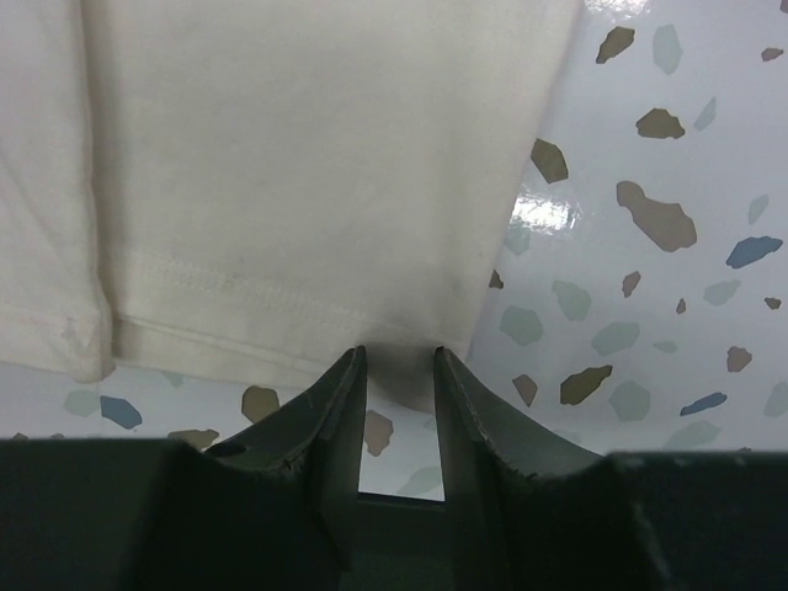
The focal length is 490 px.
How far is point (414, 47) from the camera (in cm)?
11.8
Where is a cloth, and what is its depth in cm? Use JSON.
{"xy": [308, 163], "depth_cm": 12.9}
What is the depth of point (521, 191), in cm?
13.6
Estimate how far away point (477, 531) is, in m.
0.068
